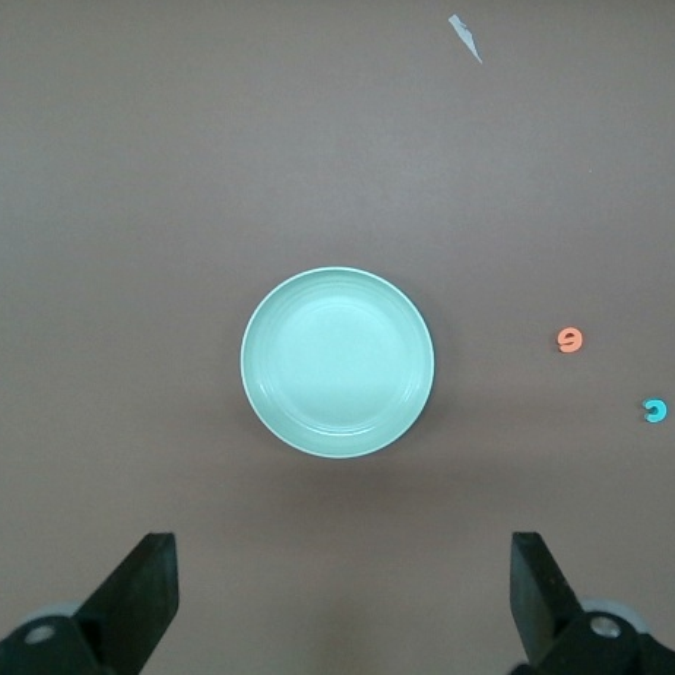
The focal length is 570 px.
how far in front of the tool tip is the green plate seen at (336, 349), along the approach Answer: About 43.1 centimetres, forward only.
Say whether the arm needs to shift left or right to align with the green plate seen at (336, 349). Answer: Confirmed: left.
